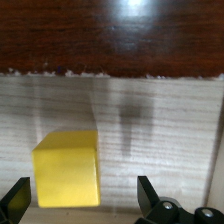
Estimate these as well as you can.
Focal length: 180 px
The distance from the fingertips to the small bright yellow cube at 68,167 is 4cm.
